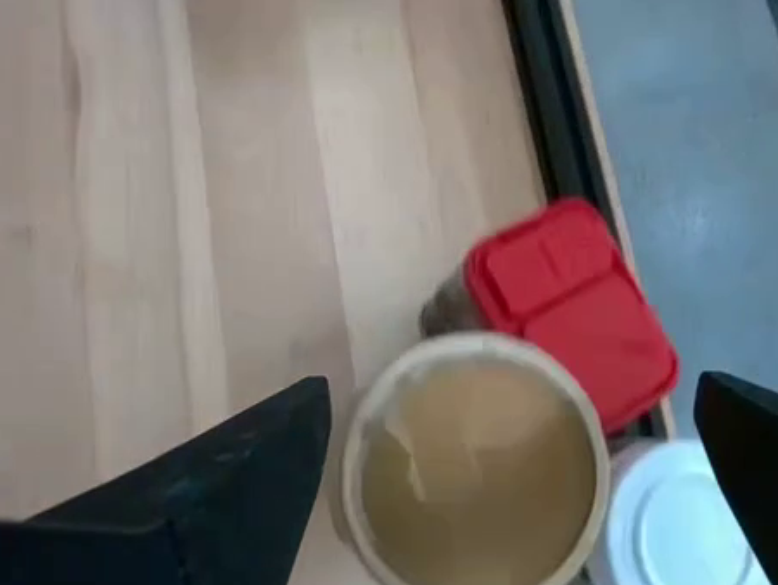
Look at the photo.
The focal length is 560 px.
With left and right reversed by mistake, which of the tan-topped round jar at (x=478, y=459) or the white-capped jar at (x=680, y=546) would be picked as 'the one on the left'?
the white-capped jar
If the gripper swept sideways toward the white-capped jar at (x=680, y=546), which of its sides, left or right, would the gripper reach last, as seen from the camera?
right
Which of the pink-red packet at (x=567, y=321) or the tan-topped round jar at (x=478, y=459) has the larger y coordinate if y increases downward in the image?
the tan-topped round jar
